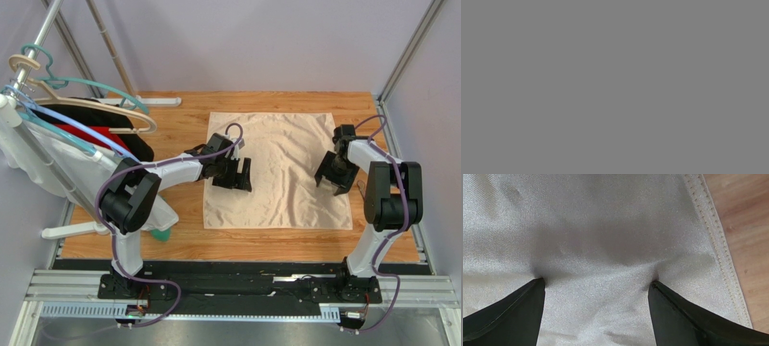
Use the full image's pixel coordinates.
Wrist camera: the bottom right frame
Operator: Fingertips to the stitched hem located at x=706, y=214, what's the distance in centimetres? Round it. Reply in plain English.
Robot: Distance from the fingertips to the stitched hem located at x=706, y=214: 7 cm.
